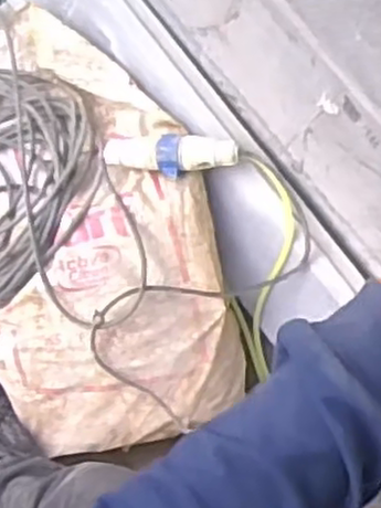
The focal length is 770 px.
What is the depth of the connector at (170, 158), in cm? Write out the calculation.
Edge pixels: (103, 155), (238, 155)
Real span: about 19.7 cm
Span in pixels = 238 - 103 = 135 px
Distance = focal length * real span / span in pixels = 770 * 19.7 / 135 = 112.4 cm
